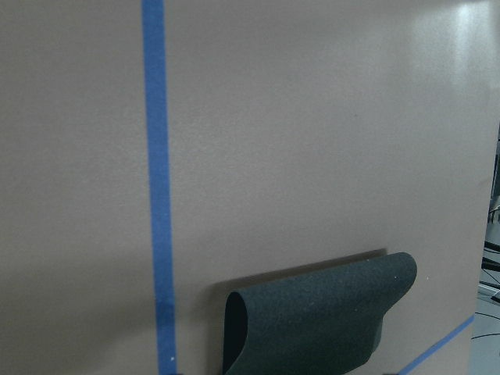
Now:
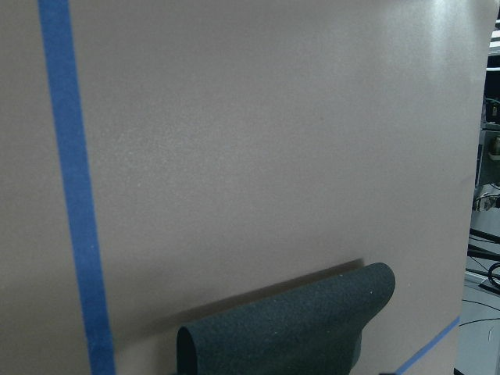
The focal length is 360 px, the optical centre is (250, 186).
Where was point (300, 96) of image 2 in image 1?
[338, 94]
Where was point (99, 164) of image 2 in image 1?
[176, 144]
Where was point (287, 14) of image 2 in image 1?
[330, 21]
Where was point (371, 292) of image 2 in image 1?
[395, 276]
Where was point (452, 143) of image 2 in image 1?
[471, 146]
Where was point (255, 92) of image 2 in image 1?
[301, 89]
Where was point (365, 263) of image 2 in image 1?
[389, 252]
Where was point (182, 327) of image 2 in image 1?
[233, 292]
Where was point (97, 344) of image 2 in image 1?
[164, 300]
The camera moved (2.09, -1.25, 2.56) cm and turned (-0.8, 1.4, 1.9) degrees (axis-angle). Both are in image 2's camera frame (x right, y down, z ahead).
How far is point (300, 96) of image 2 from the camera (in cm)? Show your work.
In image 1: (338, 94)
Lens distortion: small
Without the rotation = (338, 94) rotated by (0.8, -1.4, -1.9) degrees = (326, 86)
Shift in x = 326 - 300 = 26 px
Pixels from centre = 326 - 250 = 76 px
Depth = (focal length × move right - pixels from centre × move ahead) / shift = (360 × 2.09 - 76 × 2.56) / 26 = (752.4 - 194.56) / 26 = 557.84 / 26 = 21.5 cm
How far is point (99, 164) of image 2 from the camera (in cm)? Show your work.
In image 1: (176, 144)
Lens distortion: small
Without the rotation = (176, 144) rotated by (0.8, -1.4, -1.9) degrees = (165, 141)
Shift in x = 165 - 99 = 66 px
Pixels from centre = 165 - 250 = -85 px
Depth = (focal length × move right - pixels from centre × move ahead) / shift = (360 × 2.09 - (-85) × 2.56) / 66 = (752.4 - (-217.6)) / 66 = 970 / 66 = 14.7 cm
